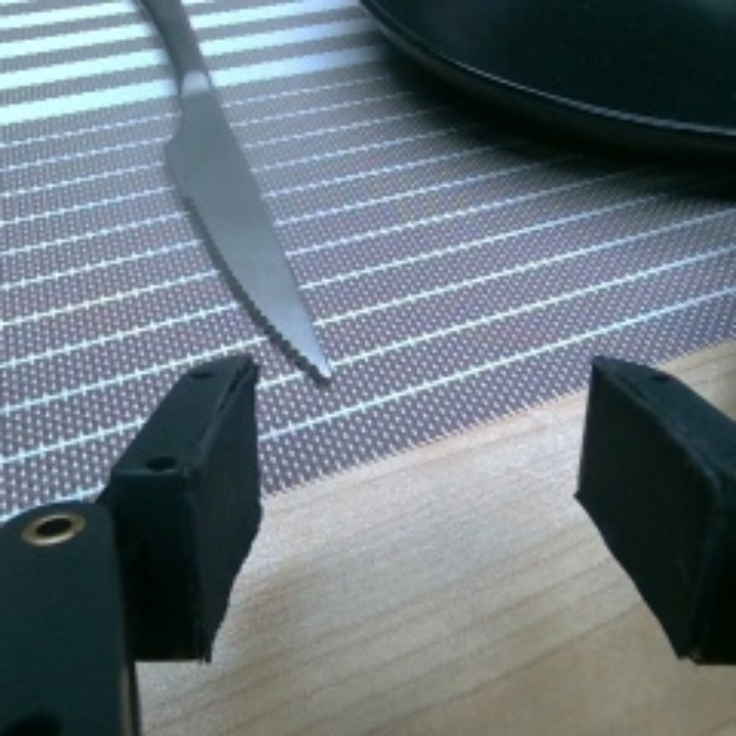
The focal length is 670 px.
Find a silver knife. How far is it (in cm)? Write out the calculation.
Location: (234, 197)
Endpoints: (187, 211), (254, 183)
Size in pixels = sqrt((254 - 187)**2 + (211 - 183)**2) = 73 px
True size ~ 2.1 cm
Distance from the camera = focal length * true size / size in pixels = 670 * 2.1 / 73 = 19.3 cm
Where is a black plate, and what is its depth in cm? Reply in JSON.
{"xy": [688, 59], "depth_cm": 23.0}
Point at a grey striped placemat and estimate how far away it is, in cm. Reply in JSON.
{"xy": [473, 231], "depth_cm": 17.8}
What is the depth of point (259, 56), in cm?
23.4
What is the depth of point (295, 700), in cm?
10.5
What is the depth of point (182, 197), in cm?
18.3
